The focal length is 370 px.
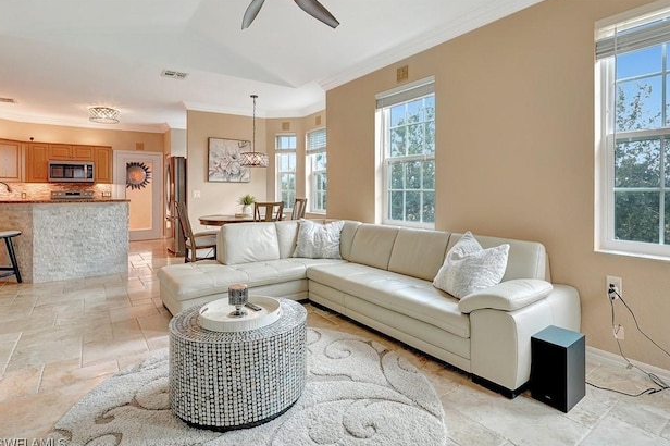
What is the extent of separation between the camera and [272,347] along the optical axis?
180 cm

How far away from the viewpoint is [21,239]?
492 centimetres

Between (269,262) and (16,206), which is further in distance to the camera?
(16,206)

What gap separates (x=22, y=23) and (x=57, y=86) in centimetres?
207

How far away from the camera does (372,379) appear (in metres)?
2.26

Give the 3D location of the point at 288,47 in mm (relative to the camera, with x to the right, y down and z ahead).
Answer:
(-567, -2159, 4513)

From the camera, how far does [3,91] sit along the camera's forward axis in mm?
5886

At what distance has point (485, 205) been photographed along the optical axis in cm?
330

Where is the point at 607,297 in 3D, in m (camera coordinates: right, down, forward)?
(1.90, 0.52, 2.52)

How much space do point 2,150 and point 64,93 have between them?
8.16 ft

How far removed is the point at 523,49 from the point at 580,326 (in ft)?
7.26

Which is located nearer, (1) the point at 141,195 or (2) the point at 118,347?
(2) the point at 118,347

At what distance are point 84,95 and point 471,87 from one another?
6.03 metres

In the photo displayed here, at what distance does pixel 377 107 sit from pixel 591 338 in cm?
320

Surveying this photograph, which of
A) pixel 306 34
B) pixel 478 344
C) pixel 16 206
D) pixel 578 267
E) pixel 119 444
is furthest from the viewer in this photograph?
pixel 16 206

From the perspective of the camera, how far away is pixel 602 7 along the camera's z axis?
2.51 m

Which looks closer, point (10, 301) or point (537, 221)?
point (537, 221)

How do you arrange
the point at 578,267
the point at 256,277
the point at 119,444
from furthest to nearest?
the point at 256,277 → the point at 578,267 → the point at 119,444

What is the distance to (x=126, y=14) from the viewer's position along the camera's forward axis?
13.2ft

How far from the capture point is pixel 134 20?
13.6 ft

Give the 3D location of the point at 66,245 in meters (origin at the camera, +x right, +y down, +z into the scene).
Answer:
(-3.71, 0.31, 5.10)

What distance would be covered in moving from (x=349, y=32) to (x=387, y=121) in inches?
42.6

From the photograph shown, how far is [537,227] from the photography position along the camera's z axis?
292 centimetres
